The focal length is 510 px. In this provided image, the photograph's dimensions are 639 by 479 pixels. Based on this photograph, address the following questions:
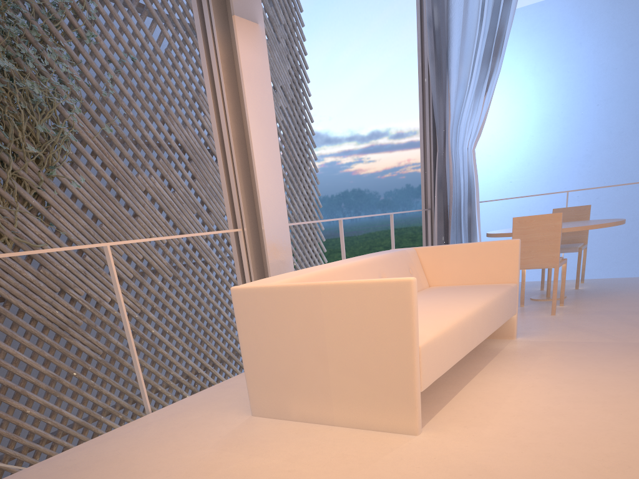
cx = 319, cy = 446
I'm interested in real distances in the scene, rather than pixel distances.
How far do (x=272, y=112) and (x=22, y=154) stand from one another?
1.60m

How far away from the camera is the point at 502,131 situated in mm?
8136

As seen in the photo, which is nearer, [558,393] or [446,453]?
[446,453]

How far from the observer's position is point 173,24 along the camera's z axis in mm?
3581

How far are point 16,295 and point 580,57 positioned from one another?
8.51 m

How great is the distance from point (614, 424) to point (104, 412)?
2.90 m

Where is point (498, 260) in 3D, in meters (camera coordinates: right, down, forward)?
(0.64, -0.66, 1.83)

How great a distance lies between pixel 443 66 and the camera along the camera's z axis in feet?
9.34

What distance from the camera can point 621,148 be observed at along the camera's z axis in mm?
7455

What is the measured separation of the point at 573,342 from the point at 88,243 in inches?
103

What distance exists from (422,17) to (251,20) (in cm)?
185

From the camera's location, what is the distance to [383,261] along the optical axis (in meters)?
1.73

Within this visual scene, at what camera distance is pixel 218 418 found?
4.74 ft

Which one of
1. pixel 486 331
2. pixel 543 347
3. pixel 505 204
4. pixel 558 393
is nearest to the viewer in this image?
pixel 558 393

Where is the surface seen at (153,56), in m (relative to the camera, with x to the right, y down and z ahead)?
(-1.06, -2.48, 3.27)

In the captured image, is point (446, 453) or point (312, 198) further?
point (312, 198)

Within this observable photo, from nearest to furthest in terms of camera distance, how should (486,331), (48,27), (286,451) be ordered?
(286,451) < (486,331) < (48,27)

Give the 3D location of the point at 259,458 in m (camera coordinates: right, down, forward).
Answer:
(-0.14, 0.03, 1.16)

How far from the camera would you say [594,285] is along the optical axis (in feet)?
9.21

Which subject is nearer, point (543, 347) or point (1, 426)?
point (543, 347)

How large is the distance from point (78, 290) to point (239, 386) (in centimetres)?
175

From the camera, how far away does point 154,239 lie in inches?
59.3

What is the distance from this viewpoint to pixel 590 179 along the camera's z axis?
779 cm
